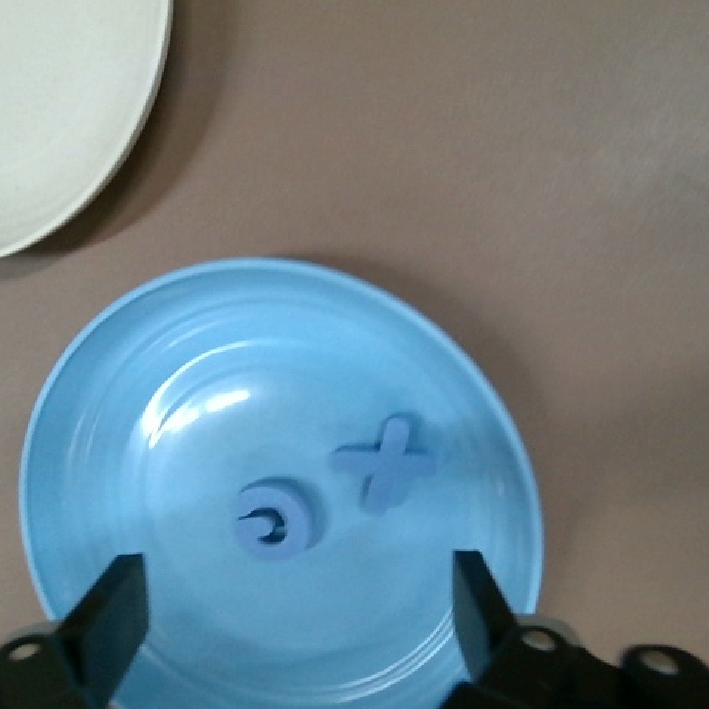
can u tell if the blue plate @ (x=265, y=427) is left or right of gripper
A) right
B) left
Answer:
B) left
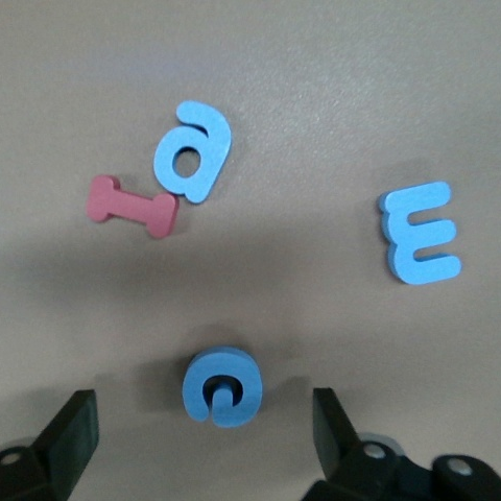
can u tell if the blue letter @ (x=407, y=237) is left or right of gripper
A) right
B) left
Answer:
A) right
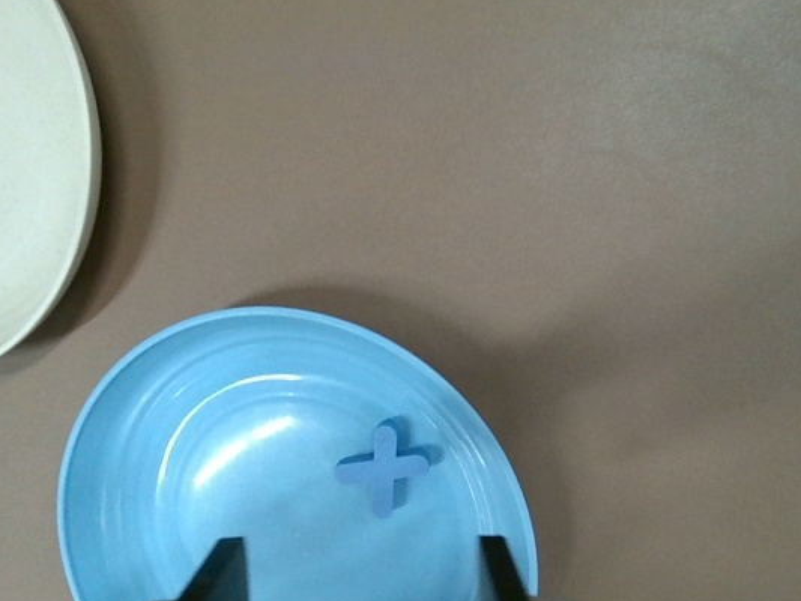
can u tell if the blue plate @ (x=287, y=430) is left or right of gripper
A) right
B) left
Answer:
B) left
